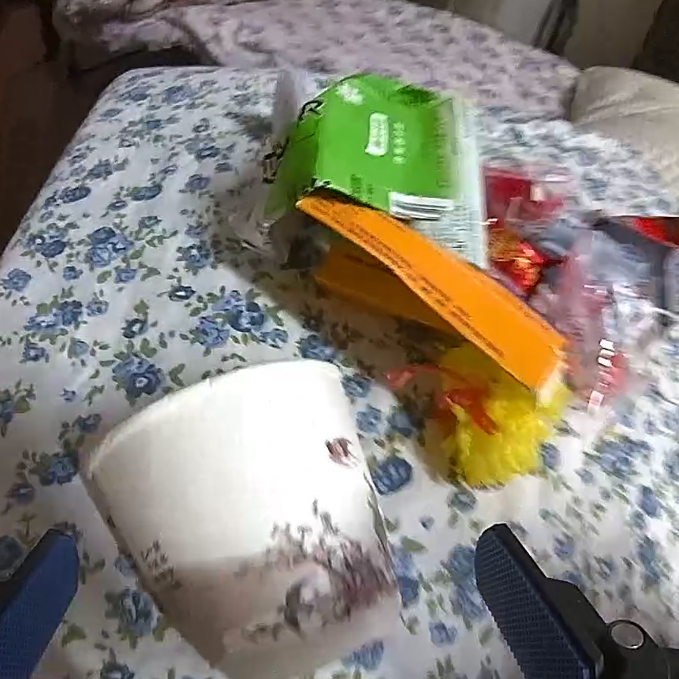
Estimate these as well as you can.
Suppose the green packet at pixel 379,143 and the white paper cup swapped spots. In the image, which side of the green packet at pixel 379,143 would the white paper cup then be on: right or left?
right
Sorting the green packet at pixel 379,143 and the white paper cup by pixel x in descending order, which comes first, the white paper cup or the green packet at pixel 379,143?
the green packet
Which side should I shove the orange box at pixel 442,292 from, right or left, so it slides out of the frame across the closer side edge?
left
